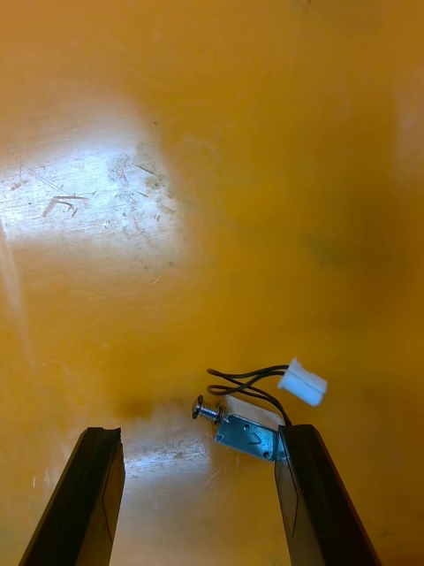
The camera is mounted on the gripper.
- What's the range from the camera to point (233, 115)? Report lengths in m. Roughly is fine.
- 0.10 meters
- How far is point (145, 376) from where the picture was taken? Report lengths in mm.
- 112 millimeters
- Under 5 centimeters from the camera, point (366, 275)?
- no
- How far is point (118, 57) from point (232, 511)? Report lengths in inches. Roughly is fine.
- 6 inches
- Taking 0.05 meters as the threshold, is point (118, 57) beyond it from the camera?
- yes
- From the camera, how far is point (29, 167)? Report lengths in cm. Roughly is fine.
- 10 centimeters
